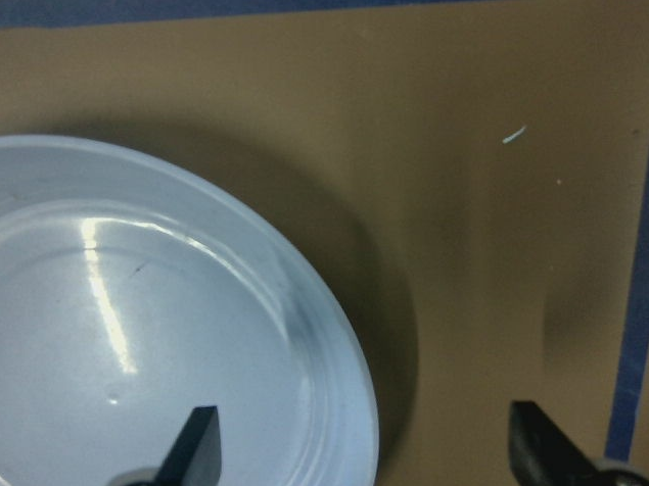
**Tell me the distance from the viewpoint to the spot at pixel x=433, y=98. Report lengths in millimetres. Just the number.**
149

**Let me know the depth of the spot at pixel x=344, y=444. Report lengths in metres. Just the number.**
0.171

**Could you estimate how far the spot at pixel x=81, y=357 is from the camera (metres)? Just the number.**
0.177

